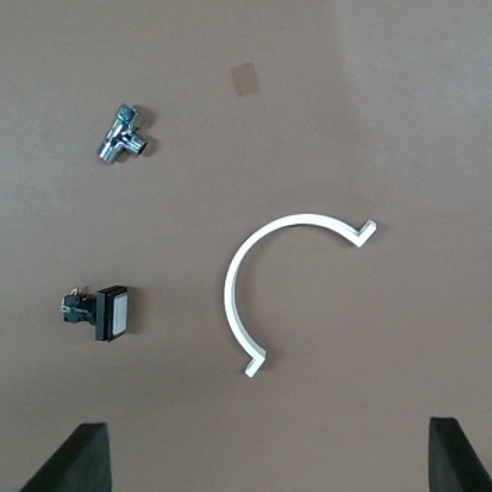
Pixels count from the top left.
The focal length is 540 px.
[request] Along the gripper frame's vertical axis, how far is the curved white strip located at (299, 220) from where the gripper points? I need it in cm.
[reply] 3.6 cm up
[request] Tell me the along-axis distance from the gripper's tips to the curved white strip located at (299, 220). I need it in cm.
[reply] 38.0 cm
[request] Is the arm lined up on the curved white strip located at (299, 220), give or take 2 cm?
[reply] No
